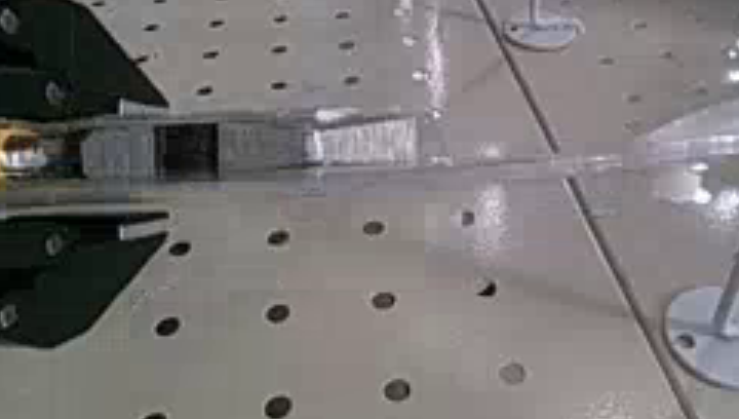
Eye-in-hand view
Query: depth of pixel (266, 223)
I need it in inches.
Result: 8.4 inches
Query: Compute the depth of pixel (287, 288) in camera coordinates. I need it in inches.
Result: 7.6 inches
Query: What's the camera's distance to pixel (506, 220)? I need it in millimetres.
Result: 208 millimetres
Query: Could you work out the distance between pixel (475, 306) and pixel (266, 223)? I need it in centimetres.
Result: 7.1 centimetres
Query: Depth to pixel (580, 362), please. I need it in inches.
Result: 6.7 inches
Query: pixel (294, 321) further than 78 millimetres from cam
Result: yes
